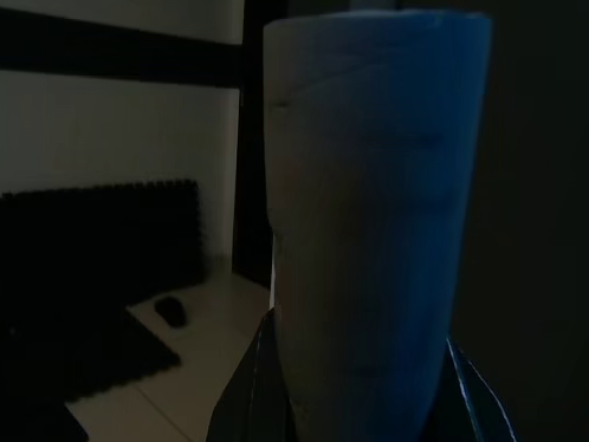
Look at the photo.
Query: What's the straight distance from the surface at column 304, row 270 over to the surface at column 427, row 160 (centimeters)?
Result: 2.0 centimeters
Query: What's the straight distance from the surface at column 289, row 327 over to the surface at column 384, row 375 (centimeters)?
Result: 1.4 centimeters
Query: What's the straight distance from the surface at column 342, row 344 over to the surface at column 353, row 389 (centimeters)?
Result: 0.7 centimeters
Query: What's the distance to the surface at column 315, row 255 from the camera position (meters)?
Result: 0.059 meters
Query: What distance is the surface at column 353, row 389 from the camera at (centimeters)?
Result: 6.1 centimeters
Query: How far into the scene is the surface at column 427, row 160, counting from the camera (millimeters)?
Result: 57 millimeters
